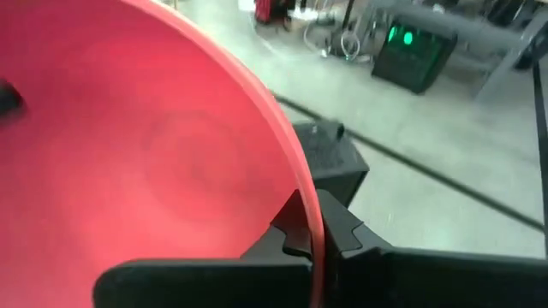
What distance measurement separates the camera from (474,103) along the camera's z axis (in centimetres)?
210.4

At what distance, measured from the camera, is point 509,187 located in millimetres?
1514

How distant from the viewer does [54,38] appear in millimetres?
106

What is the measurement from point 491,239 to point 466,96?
1.35 metres

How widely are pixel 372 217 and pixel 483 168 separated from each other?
2.768 feet

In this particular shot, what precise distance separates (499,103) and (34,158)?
2.78 meters

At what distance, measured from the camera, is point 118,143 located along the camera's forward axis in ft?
0.44

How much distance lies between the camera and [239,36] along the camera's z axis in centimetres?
253.0

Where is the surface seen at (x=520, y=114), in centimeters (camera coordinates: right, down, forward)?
(183.0, -31.3, 206.0)

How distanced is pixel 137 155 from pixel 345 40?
254.1 cm

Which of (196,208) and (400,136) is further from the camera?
(400,136)

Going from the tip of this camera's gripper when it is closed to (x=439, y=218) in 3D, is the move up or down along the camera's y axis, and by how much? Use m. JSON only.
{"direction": "down", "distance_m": 0.283}

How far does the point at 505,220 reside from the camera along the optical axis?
4.434 feet

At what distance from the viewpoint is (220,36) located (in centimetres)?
249.4

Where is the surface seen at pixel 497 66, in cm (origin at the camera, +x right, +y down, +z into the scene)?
(155.5, -63.2, 193.3)

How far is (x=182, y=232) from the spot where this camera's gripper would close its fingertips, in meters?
0.07

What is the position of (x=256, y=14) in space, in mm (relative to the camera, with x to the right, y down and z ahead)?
(-195, -1386, 2697)

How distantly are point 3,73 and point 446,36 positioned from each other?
2240 millimetres

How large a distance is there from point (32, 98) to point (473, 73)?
10.103 feet

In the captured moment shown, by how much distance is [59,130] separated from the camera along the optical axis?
12.9cm

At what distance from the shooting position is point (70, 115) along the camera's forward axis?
0.419 feet

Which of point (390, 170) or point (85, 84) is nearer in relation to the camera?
point (85, 84)

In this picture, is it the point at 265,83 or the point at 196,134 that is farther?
the point at 265,83

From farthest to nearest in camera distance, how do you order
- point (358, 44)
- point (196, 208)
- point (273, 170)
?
point (358, 44)
point (196, 208)
point (273, 170)

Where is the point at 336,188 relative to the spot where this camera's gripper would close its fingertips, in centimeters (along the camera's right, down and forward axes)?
(17.3, 8.2, 74.4)

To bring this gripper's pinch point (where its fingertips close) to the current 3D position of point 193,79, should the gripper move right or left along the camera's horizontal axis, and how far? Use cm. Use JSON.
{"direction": "left", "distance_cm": 4.3}

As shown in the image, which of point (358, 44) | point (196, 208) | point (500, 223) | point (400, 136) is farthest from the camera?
point (358, 44)
